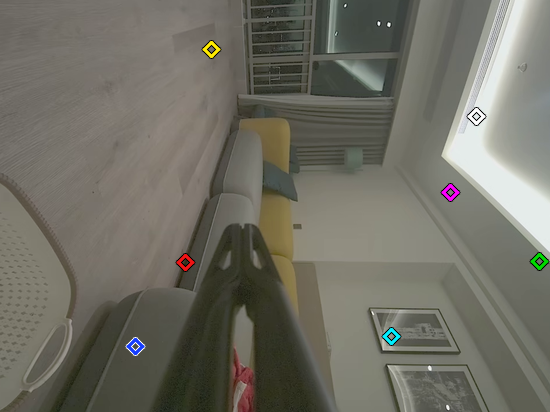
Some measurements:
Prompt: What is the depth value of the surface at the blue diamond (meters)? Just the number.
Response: 0.66

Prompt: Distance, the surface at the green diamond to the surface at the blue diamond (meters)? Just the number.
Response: 3.38

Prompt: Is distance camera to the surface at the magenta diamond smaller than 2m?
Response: No

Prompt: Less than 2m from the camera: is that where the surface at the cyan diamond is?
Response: No

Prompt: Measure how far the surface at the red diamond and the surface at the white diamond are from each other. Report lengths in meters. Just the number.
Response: 3.77

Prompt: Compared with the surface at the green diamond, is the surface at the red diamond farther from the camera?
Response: No

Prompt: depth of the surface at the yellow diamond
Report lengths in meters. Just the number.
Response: 2.26

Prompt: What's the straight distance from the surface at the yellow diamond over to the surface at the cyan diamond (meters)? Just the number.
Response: 3.09

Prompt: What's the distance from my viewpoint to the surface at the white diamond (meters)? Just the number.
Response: 3.51

